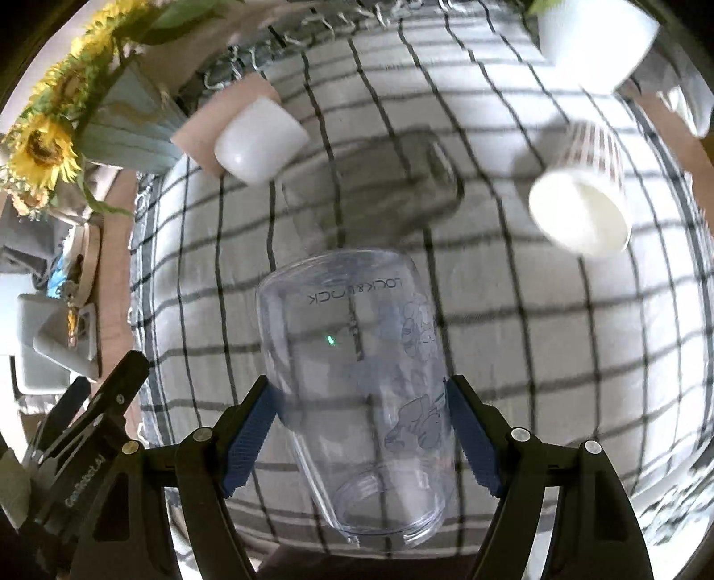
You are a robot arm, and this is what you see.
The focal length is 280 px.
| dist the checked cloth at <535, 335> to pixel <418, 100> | 220 mm |
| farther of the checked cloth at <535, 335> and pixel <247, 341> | pixel <247, 341> |
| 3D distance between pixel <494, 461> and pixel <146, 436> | 398 mm |
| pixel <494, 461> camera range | 61 mm |
